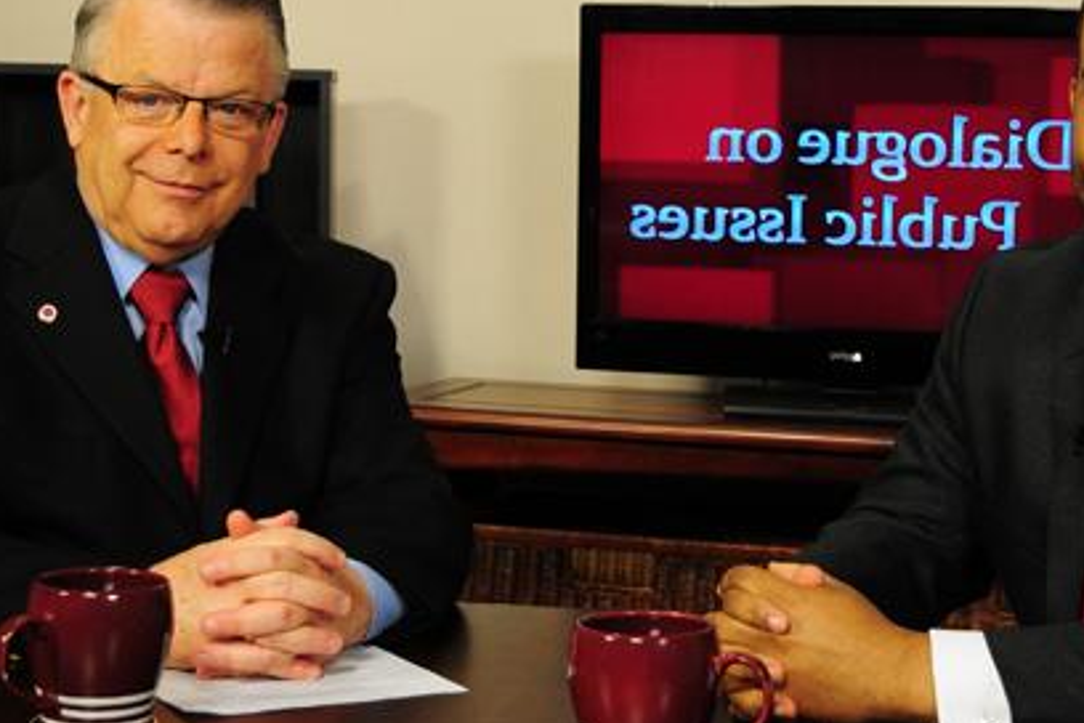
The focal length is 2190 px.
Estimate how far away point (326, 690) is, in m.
1.694
